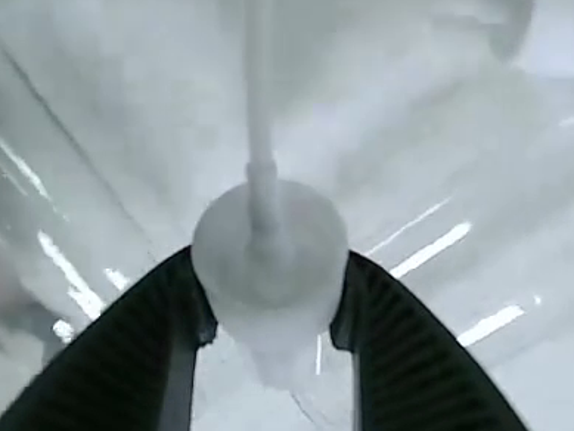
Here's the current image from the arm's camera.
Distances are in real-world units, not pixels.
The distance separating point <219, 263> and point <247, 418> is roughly 0.106 m.
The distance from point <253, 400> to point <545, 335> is 0.088 m.
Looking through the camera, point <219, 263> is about 0.118 m away.
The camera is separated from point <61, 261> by 0.185 m.
